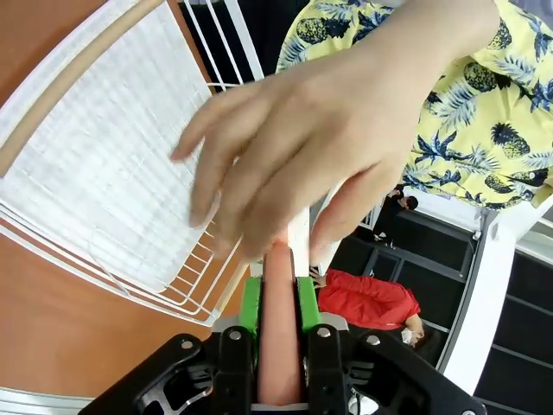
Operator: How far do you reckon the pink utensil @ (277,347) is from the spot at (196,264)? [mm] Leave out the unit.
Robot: 561
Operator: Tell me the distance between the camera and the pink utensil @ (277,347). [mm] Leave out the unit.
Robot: 105
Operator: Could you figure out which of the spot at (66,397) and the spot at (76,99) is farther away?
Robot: spot at (66,397)
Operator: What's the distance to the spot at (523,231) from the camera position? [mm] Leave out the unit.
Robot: 3904
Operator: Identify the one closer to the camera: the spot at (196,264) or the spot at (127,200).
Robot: spot at (127,200)
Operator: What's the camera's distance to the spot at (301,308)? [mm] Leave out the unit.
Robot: 121
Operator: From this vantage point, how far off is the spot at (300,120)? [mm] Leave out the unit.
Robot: 164
